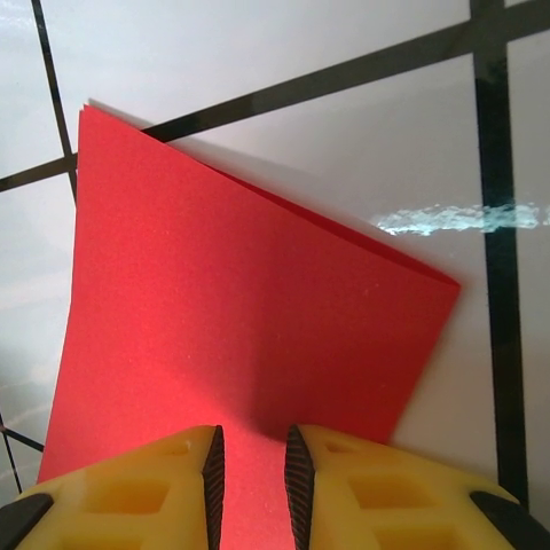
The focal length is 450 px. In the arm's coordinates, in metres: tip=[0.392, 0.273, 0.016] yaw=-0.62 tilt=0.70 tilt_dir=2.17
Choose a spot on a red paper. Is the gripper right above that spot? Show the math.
Red paper: pixel (230, 308)
Going straight down, the gripper lands at: (269, 438)
Offset right in the picture ≈ -0.008 m
Offset up in the picture ≈ 0.027 m
Picture right, in the arm's axes = (cos(yaw), sin(yaw)) = (cos(-0.62), sin(-0.62)) = (0.814, -0.581)
Picture up, in the arm's axes = (-sin(yaw), cos(yaw)) = (0.581, 0.814)
Move = offset right × picture right + offset up × picture up = -0.008 × (0.814, -0.581) + 0.027 × (0.581, 0.814) = (0.009, 0.027) m
New position = tip + move = (0.392, 0.273) + (0.009, 0.027) = (0.401, 0.300) m
Distance to move = √(0.009² + 0.027²) = 0.028 m
Lined up (within 0.02 m)? 0.028 ≥ 0.02, so no
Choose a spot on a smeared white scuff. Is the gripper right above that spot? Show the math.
Smeared white scuff: pixel (523, 217)
Going straight down, the gripper lands at: (269, 438)
Offset right in the picture ≈ 0.042 m
Offset up in the picture ≈ 0.048 m
Picture right, in the arm's axes = (cos(yaw), sin(yaw)) = (cos(-0.62), sin(-0.62)) = (0.814, -0.581)
Picture up, in the arm's axes = (-sin(yaw), cos(yaw)) = (0.581, 0.814)
Move = offset right × picture right + offset up × picture up = 0.042 × (0.814, -0.581) + 0.048 × (0.581, 0.814) = (0.062, 0.015) m
New position = tip + move = (0.392, 0.273) + (0.062, 0.015) = (0.454, 0.288) m
Distance to move = √(0.062² + 0.015²) = 0.064 m
Lined up (within 0.02 m)? 0.064 ≥ 0.02, so no
